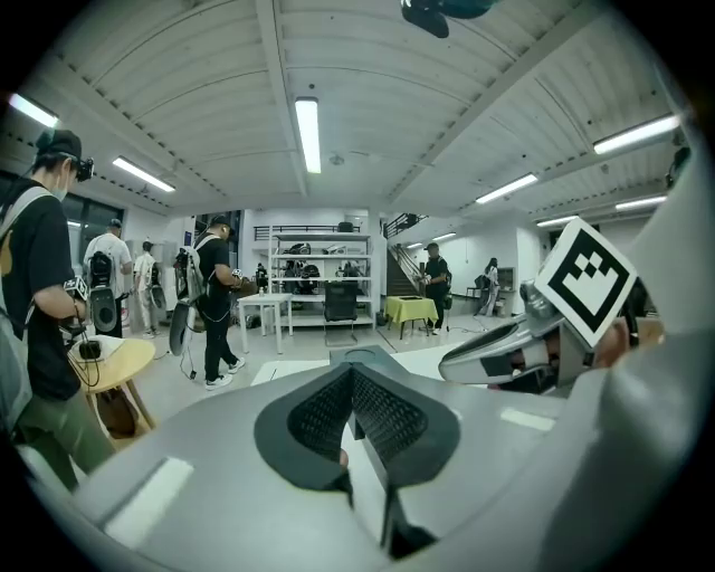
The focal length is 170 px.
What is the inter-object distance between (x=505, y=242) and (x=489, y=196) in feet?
7.577

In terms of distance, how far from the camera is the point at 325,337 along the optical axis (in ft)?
9.108

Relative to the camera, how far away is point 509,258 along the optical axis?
3581 millimetres

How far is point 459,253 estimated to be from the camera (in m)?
5.194

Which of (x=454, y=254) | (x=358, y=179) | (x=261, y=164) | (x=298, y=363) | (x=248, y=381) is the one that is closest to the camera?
(x=298, y=363)

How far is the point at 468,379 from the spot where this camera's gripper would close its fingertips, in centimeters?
11.0

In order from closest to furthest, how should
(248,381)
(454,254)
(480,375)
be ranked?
1. (480,375)
2. (248,381)
3. (454,254)

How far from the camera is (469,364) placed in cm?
12.6

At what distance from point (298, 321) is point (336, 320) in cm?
105.8

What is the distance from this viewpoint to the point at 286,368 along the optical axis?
0.467 meters

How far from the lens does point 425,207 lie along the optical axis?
12.756 feet

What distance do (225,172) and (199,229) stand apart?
11.790ft

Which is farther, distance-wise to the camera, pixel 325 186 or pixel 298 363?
pixel 325 186

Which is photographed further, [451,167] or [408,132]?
[451,167]

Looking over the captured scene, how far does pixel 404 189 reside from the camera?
2949mm

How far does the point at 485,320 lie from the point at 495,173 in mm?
3278

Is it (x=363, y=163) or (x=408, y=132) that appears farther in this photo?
(x=363, y=163)

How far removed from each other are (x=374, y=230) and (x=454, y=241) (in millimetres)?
3495

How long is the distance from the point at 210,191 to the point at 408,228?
6.123 meters

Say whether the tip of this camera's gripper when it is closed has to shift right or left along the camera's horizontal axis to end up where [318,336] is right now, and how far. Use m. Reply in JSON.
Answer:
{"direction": "left", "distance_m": 0.616}

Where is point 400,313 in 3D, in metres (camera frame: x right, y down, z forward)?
(0.758, 0.496, 2.622)

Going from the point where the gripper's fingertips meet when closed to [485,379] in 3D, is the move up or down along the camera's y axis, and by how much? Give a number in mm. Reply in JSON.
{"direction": "down", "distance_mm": 34}

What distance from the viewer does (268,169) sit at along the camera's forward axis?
7.950 feet

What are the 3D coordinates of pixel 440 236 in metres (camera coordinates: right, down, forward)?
(3.021, -1.603, 5.328)

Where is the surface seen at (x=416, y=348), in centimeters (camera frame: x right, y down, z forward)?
(96.1, 100.4, 239.1)

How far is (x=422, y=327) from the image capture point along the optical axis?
10.796ft

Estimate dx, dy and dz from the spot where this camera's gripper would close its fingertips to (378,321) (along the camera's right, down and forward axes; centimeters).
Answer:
(52.4, 77.7, 341.9)
